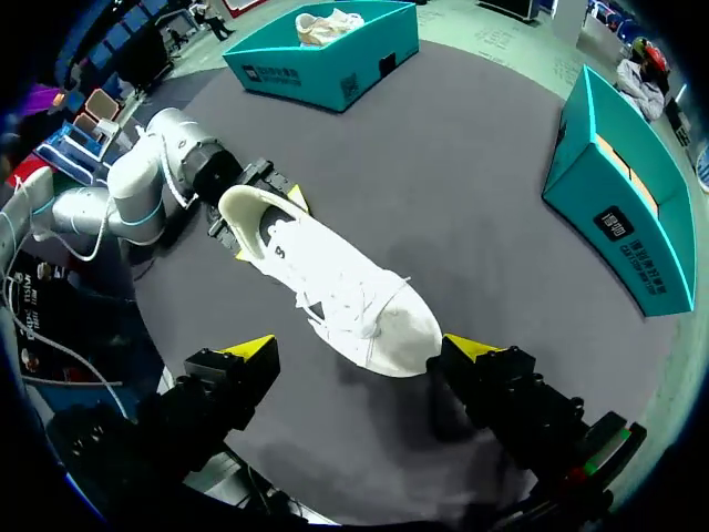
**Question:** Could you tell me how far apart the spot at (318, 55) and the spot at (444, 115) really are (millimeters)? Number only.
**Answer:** 227

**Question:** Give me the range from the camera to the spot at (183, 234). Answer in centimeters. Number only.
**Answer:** 37.7

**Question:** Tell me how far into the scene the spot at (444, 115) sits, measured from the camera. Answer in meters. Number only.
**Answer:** 0.330

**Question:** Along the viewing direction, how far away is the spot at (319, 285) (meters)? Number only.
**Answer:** 0.209

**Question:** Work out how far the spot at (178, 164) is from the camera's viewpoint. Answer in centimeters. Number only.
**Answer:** 25.4

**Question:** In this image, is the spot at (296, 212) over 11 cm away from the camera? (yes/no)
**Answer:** Yes.

